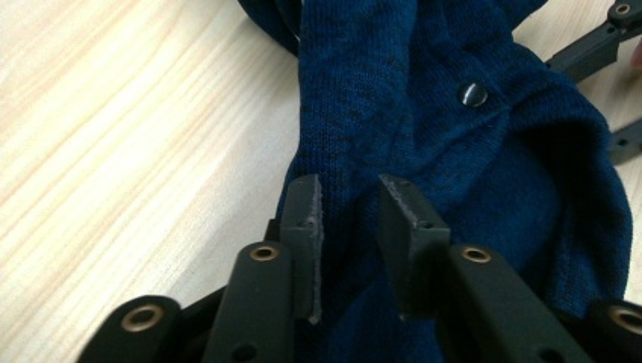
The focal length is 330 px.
the spot at pixel (61,80) farther than the spot at pixel (553,259) by: 27 mm
relative depth the spot at pixel (227,153) wrt the spot at pixel (426,262): 104 mm
sensor-to-spot at pixel (453,34) distance: 183 mm
